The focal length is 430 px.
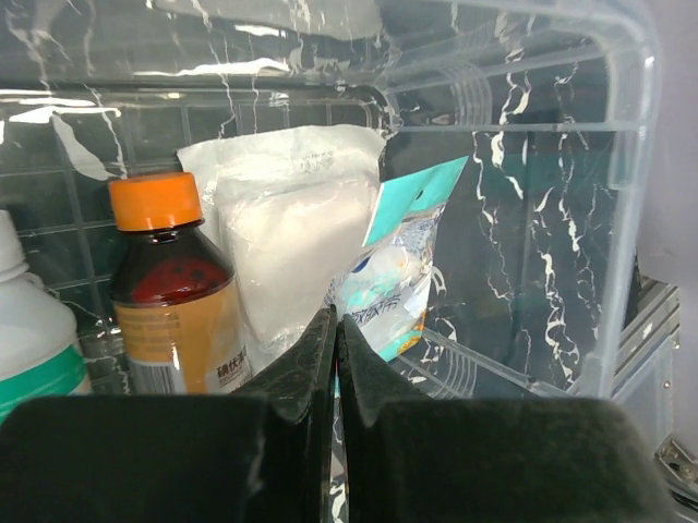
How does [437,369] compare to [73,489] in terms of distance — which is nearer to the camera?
[73,489]

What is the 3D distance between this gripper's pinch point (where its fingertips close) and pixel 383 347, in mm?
33

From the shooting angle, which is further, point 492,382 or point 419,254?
point 492,382

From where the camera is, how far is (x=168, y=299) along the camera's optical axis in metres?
0.14

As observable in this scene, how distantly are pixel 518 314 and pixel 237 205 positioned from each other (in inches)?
4.86

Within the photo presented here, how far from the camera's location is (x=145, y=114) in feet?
0.54

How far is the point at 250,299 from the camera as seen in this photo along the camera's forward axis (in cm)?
17.7

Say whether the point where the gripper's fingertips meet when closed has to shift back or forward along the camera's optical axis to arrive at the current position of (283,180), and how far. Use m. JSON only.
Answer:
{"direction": "forward", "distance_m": 0.042}

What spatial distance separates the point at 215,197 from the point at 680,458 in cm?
68.8

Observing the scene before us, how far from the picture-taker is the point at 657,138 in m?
0.37

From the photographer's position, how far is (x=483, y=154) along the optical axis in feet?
0.57

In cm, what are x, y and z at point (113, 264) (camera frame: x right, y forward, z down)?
(-9.1, 17.0, 0.0)

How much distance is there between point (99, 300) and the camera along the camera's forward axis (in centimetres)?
17.1

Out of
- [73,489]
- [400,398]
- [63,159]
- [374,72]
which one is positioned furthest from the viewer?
[374,72]

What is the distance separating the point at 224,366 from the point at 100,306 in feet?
0.20

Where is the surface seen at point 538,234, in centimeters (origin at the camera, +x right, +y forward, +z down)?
(7.4, 15.9, -1.1)

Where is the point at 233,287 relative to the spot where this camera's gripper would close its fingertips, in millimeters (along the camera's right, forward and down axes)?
(-39, 13, -10)

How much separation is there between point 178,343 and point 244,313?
0.129ft

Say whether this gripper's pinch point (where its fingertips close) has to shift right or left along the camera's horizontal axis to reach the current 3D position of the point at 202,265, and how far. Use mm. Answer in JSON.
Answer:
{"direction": "left", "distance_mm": 47}

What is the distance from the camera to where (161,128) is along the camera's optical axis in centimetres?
16.8

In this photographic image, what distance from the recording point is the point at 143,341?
145 millimetres

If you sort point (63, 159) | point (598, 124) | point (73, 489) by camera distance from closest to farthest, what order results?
point (73, 489), point (598, 124), point (63, 159)

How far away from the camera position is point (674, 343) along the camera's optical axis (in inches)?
18.91

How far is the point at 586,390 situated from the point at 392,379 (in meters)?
0.10

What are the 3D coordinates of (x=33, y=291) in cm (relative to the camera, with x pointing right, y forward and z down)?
(-9.7, 13.3, 0.9)

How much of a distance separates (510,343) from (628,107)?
0.10 m

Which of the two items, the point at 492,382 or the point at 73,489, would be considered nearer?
the point at 73,489
